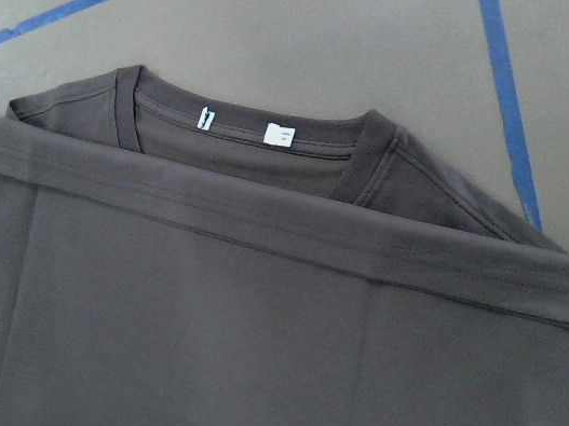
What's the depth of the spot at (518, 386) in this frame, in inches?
10.3 inches
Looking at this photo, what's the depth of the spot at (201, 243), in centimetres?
32.7 centimetres
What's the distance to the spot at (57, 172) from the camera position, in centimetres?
36.1 centimetres
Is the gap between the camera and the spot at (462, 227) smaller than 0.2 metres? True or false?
false
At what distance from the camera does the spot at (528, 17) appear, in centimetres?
26.9 centimetres
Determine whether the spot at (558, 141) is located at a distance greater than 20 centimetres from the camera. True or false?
true
